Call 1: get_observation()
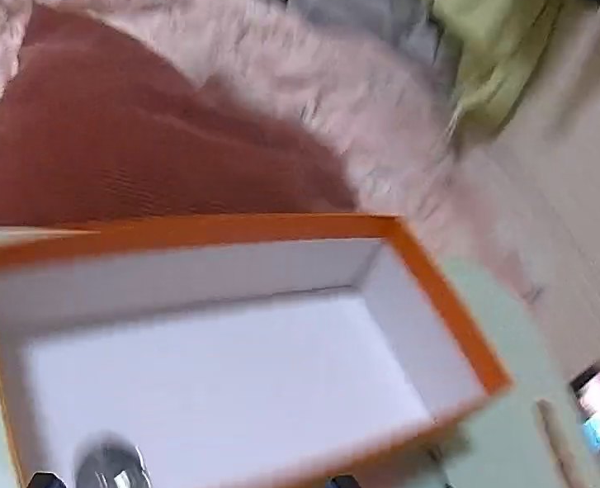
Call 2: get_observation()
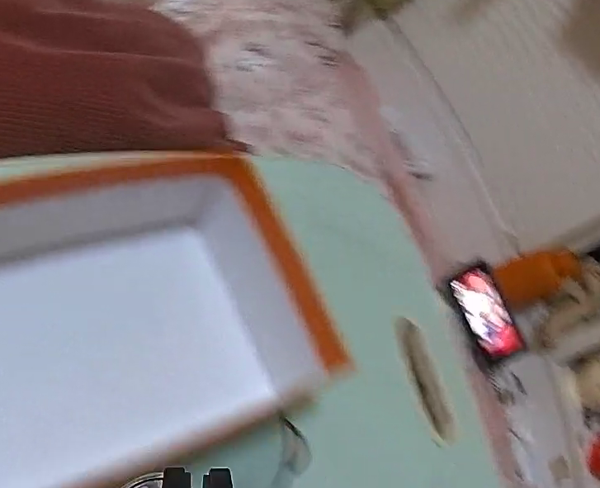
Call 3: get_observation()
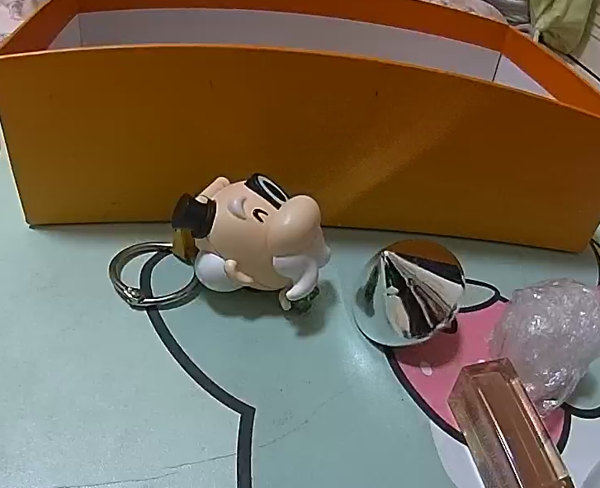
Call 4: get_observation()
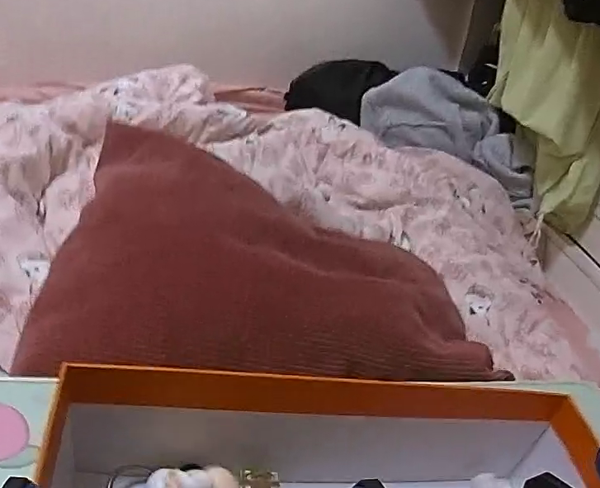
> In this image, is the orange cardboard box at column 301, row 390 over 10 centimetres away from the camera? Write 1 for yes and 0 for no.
1
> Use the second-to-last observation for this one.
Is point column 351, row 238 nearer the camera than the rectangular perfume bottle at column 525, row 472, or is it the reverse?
rectangular perfume bottle at column 525, row 472
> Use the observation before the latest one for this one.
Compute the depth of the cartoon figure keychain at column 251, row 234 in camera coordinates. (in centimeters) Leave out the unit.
13.5
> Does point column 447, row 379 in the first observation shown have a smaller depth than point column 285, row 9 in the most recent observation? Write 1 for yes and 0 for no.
1
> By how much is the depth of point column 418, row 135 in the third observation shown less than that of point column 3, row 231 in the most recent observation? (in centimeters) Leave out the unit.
32.3
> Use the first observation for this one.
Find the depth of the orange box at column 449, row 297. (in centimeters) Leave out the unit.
28.3
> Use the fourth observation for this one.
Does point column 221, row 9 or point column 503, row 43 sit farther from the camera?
point column 221, row 9
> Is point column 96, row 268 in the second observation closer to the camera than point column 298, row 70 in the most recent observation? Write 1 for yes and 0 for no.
1
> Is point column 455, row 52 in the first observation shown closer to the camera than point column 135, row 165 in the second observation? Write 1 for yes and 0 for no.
0
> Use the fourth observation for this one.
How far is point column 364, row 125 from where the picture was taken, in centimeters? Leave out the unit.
117.1
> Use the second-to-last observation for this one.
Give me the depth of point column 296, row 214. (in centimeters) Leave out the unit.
13.7
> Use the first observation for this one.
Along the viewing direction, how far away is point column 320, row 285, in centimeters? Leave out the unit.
32.2
